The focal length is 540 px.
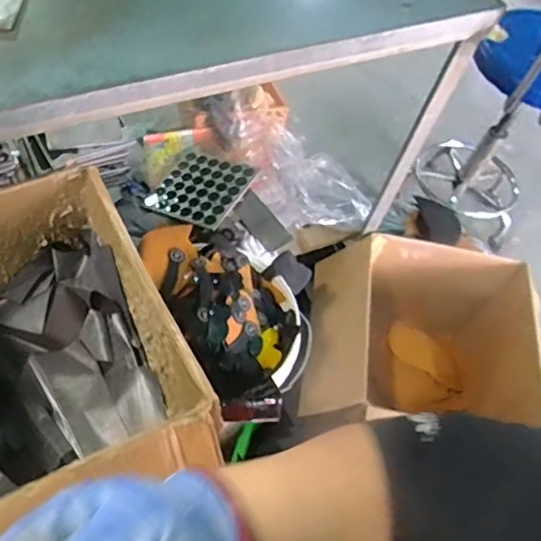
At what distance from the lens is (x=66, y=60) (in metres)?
0.629

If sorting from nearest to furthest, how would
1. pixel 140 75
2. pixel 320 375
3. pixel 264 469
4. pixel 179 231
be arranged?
pixel 264 469 < pixel 140 75 < pixel 179 231 < pixel 320 375

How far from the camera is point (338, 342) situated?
3.916 feet

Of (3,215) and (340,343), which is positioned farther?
(340,343)

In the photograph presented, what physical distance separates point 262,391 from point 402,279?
535 millimetres

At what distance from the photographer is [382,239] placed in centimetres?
126.7

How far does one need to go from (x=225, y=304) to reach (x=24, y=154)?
616 mm

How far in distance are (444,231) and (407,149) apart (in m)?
0.392

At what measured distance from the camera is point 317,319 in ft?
3.956

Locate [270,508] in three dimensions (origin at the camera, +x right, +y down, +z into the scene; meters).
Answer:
(0.000, 0.131, 0.288)

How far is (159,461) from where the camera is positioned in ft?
1.626

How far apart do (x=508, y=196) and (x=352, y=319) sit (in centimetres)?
75.0

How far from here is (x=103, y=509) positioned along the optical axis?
232 mm

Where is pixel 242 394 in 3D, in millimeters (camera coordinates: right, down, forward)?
(-51, 213, 908)

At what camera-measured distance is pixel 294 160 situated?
50.33 inches

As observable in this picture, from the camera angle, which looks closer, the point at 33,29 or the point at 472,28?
the point at 33,29

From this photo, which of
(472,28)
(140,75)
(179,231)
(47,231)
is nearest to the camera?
(140,75)

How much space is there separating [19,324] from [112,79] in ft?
1.230

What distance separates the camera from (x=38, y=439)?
0.688 meters

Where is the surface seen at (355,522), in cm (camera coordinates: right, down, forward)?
(4.9, 14.6, 31.1)

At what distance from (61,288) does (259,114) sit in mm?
710

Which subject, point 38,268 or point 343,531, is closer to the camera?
point 343,531

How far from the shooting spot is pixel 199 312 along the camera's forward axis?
92.1 cm
